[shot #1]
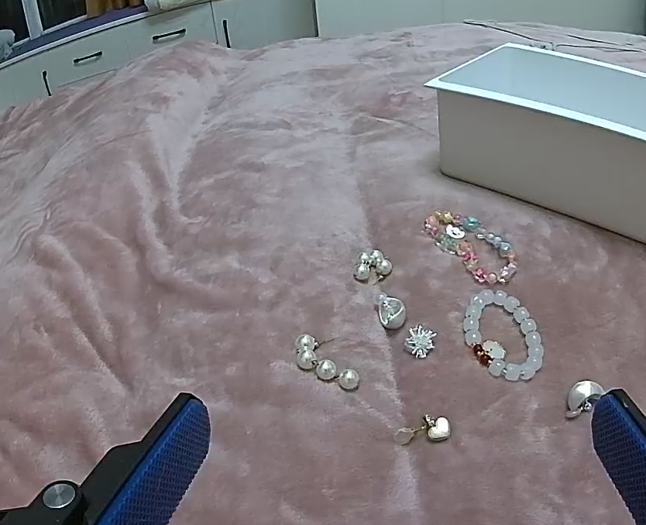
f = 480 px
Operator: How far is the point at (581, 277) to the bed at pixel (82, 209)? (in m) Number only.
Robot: 0.421
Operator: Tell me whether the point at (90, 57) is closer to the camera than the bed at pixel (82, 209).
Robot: No.
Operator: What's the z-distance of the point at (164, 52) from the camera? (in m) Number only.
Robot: 0.738
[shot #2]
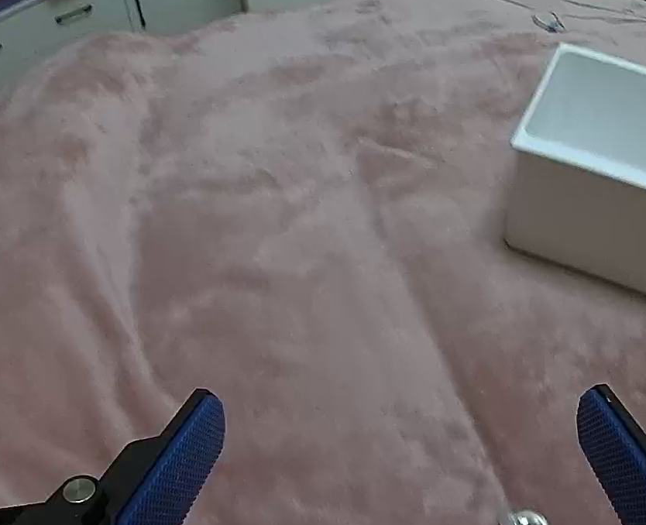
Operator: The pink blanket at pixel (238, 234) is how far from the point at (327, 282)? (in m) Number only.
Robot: 0.074
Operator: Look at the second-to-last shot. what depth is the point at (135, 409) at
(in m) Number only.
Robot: 0.272
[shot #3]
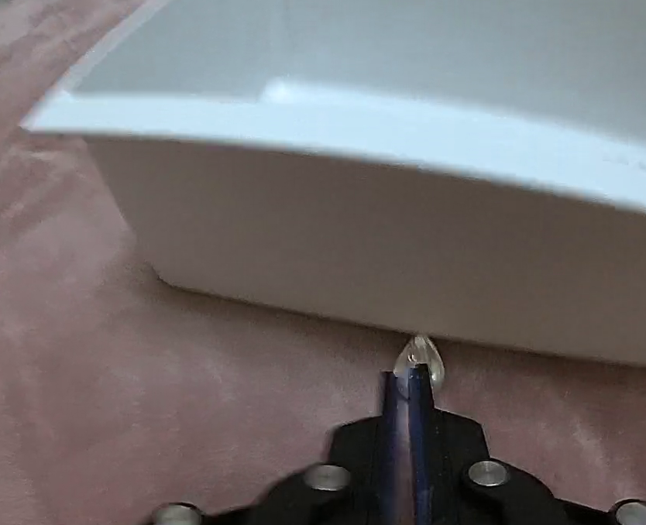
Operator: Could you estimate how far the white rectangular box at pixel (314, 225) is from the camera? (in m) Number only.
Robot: 0.129
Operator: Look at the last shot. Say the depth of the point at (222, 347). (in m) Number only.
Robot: 0.173
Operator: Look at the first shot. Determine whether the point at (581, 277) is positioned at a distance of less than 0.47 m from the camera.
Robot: Yes.
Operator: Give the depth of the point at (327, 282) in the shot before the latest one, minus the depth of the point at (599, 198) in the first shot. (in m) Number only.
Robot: -0.046
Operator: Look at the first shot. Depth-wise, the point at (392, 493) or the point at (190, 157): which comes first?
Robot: point at (392, 493)
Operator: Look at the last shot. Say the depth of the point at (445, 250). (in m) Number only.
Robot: 0.123
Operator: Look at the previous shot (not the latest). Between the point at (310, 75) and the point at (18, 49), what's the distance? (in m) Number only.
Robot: 1.380
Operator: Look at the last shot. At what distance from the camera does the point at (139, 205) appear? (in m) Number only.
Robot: 0.149
